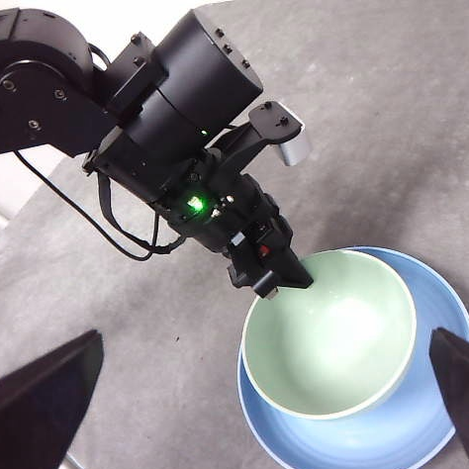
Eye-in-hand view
how far ahead along the gripper direction is the green bowl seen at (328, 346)
(in cm)
21.2 cm
How much reach is still needed along the approach axis to get level with the blue plate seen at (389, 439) (cm)?
15.2 cm
Lateral offset, tool tip to the green bowl (cm)?
right: 5.2 cm
